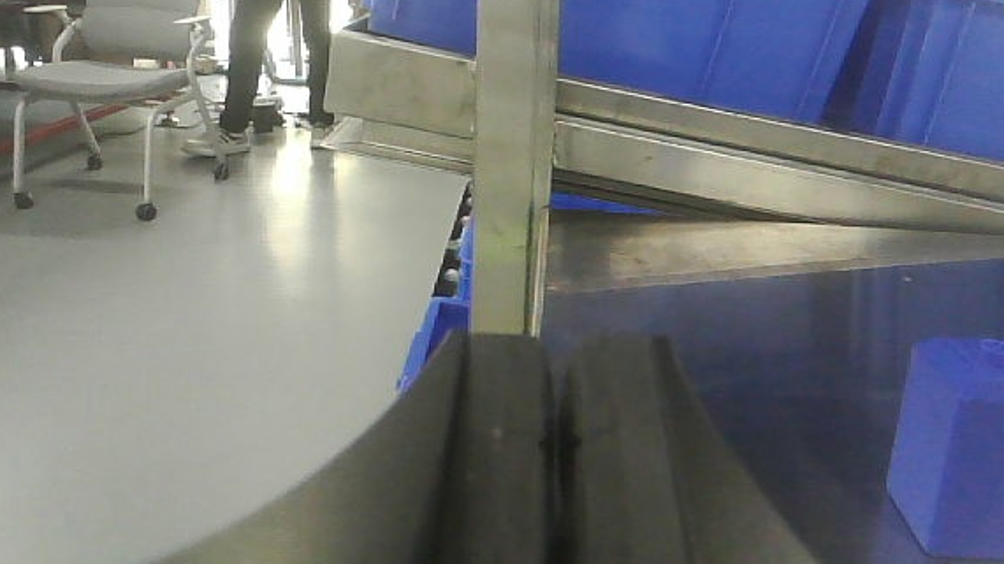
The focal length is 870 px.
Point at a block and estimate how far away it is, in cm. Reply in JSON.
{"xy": [980, 447], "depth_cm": 31.1}
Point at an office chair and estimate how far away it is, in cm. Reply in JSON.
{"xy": [123, 39], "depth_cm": 272.1}
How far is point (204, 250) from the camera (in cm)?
227.9
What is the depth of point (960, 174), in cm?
74.0
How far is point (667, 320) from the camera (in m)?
0.512
